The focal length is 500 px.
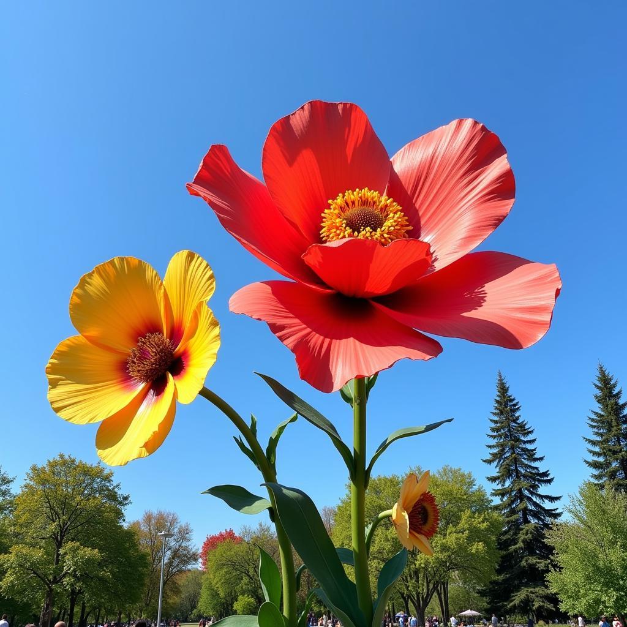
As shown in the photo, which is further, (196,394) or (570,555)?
(570,555)

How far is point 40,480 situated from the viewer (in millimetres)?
29969

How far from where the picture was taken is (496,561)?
34062 millimetres

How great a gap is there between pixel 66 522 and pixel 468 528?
25131mm

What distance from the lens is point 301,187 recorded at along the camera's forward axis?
3.54 ft

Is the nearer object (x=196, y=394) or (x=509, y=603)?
(x=196, y=394)

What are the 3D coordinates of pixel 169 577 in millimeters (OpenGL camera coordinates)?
(-13673, -25053, -47469)

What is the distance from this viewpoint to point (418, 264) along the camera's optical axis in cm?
85

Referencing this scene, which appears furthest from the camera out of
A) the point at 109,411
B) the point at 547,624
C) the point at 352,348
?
the point at 547,624

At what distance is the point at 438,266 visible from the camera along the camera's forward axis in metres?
0.96

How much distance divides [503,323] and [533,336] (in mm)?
52

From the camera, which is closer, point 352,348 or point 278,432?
point 352,348

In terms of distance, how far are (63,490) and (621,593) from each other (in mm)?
31427

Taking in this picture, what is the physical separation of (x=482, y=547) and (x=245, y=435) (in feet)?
118

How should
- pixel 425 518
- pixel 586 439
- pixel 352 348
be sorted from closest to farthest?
pixel 352 348 → pixel 425 518 → pixel 586 439

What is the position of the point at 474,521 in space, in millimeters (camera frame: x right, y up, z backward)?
(10767, -13913, -33406)

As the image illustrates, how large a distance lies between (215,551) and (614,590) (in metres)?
36.8

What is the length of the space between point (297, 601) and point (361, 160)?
99cm

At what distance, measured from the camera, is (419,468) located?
3425 centimetres

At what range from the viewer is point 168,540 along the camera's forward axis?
47281 millimetres

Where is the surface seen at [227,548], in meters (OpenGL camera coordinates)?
(-8.60, -23.53, -50.03)

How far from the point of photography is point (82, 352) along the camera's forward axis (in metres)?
0.99

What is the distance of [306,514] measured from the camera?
891 millimetres
